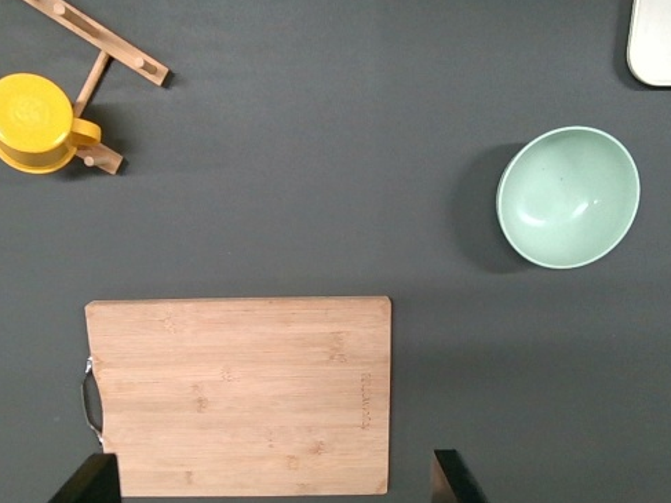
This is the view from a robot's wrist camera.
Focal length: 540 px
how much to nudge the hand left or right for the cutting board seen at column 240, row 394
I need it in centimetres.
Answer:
6.9 centimetres left
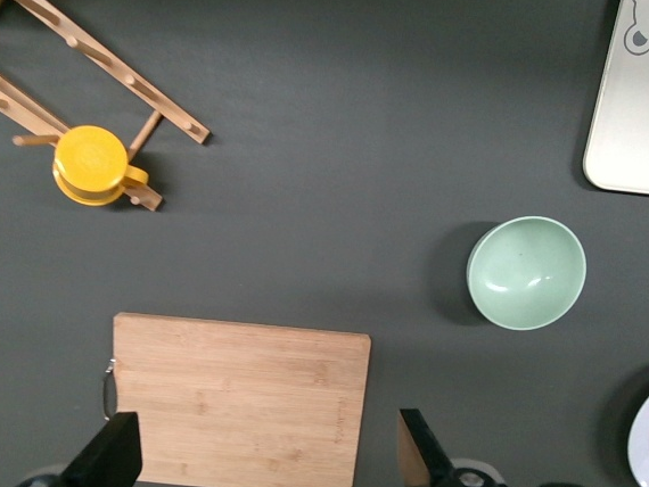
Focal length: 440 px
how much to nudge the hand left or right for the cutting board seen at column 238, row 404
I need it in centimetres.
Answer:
6.9 centimetres left
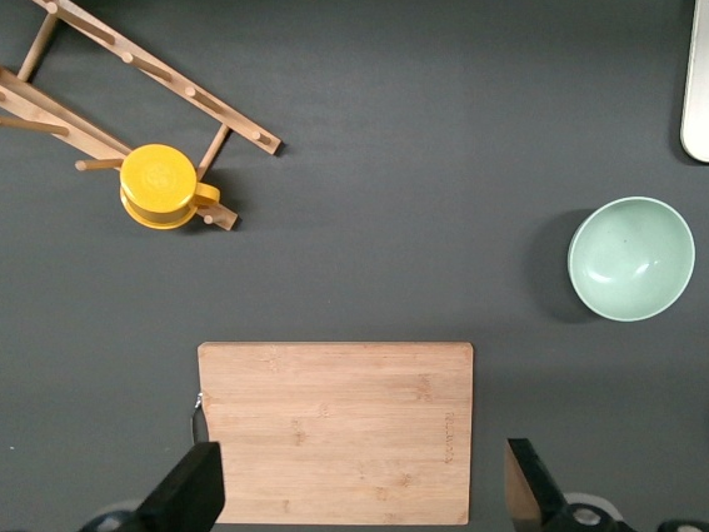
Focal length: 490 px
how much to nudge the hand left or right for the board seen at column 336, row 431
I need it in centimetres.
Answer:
6.3 centimetres left
